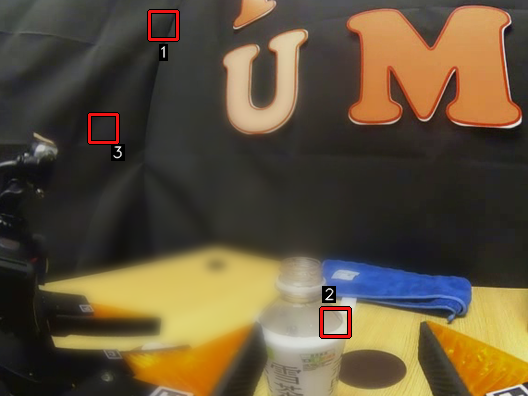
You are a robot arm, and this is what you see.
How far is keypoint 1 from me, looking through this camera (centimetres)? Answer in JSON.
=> {"answer_cm": 98.0}
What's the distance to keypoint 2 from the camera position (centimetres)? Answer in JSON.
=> {"answer_cm": 15.2}
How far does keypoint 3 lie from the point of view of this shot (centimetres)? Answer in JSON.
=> {"answer_cm": 89.2}
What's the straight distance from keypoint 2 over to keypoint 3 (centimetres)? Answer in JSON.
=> {"answer_cm": 101.2}
